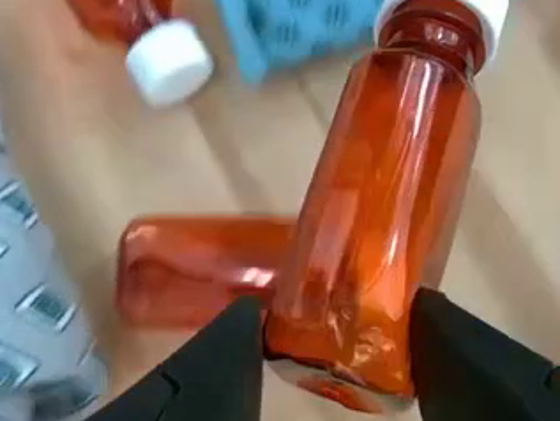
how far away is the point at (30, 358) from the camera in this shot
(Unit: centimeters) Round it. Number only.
18
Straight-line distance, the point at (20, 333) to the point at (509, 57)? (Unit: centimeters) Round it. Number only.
20
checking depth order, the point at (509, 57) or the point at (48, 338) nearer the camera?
point at (48, 338)
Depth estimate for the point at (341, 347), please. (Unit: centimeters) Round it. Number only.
9
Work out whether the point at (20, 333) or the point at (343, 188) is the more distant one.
point at (20, 333)
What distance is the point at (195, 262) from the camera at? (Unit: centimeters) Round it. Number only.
20
